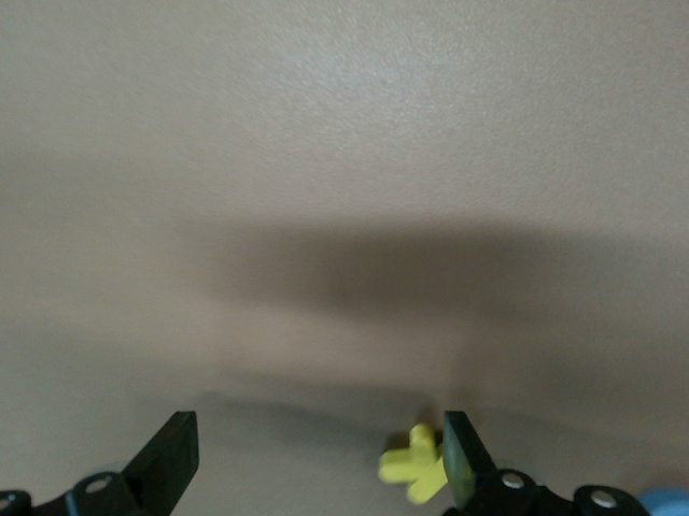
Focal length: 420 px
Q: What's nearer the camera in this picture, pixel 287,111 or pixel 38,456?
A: pixel 287,111
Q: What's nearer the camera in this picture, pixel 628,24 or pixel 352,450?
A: pixel 628,24
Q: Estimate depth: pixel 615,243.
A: ~136mm
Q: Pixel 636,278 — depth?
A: ~137mm
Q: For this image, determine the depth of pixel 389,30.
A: ~130mm
